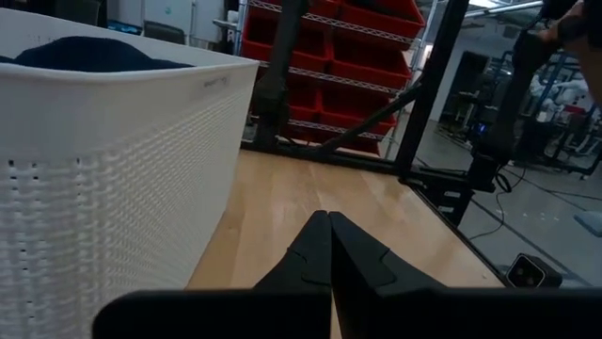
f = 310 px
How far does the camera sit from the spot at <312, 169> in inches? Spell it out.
twenty-seven inches

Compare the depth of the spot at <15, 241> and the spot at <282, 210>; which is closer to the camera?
the spot at <15, 241>

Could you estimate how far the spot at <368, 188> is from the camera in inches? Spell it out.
twenty-six inches

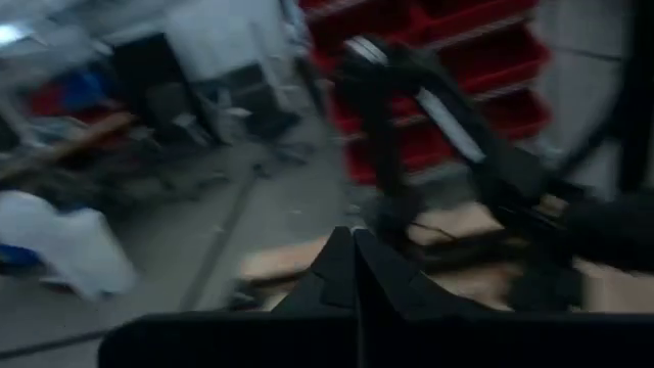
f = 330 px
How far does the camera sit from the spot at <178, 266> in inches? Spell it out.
ninety-four inches

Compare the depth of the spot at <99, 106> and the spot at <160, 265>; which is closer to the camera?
the spot at <160, 265>

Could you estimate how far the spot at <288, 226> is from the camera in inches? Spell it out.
ninety-four inches

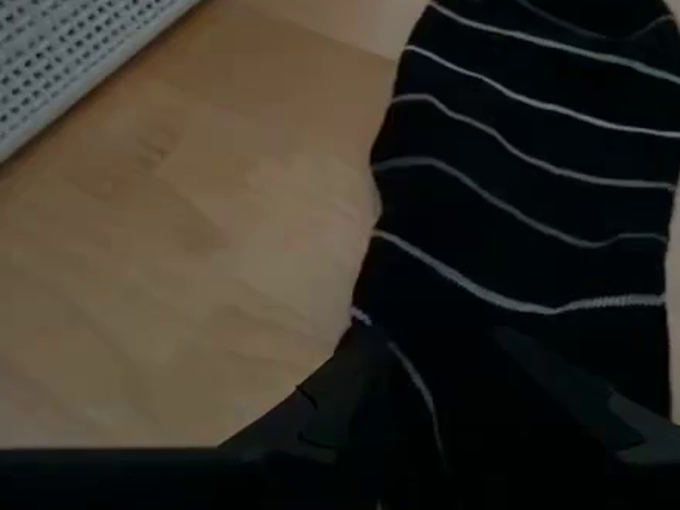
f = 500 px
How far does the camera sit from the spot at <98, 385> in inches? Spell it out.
five inches

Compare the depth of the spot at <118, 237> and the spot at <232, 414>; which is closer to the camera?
the spot at <232, 414>

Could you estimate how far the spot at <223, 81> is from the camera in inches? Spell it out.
seven inches

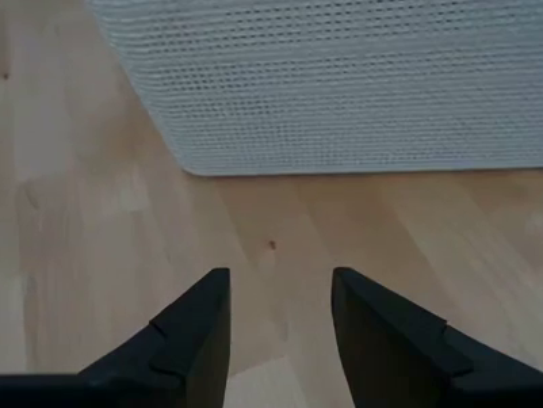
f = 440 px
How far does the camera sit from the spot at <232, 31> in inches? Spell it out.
seven inches

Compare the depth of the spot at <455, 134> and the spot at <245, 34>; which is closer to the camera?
the spot at <245, 34>

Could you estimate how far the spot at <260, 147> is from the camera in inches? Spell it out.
ten inches

